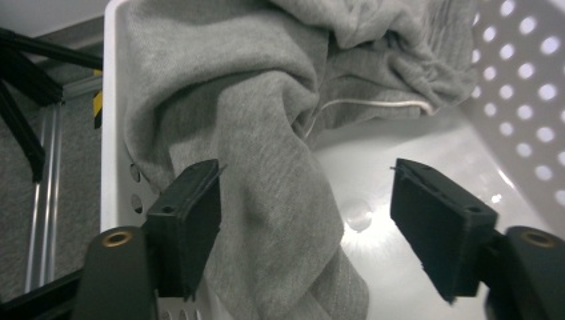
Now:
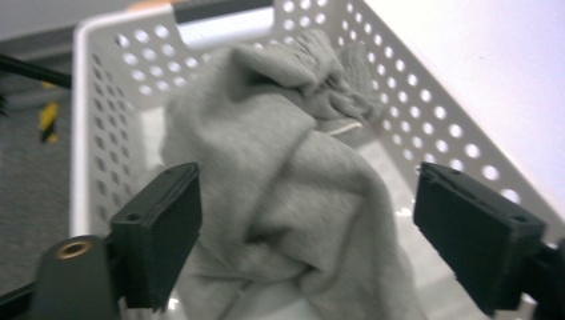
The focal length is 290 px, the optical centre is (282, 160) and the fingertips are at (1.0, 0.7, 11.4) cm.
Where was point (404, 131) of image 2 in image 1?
[521, 119]
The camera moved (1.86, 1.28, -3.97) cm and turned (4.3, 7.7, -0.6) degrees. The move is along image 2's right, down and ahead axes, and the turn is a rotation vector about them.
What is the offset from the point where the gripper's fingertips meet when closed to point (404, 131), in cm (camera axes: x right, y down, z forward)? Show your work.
Match in image 1: (521, 119)
Lens distortion: small
Without the rotation = (521, 119) rotated by (-4.3, -7.7, 0.6) degrees = (461, 146)
Disparity in x = 461 - 404 = 57 px
Pixels from centre = 461 - 282 = 179 px
Depth = (focal length · move right - pixels from centre · move ahead) / disparity = (290 · 1.86 - 179 · (-3.97)) / 57 = (539.4 - (-710.63)) / 57 = 1250.03 / 57 = 21.9 cm
Right of the camera = (x - centre x) · depth / focal length = (404 - 282) · 21.9 / 290 = 9.2 cm
Down from the camera = (y - centre y) · depth / focal length = (131 - 160) · 21.9 / 290 = -2.2 cm
Offset = (right, down, depth) - fingertips = (9.2, -2.2, 21.9) - (1.0, 0.7, 11.4) = (8.2, -2.9, 10.5) cm
Would closing now pinch that exact spot? no
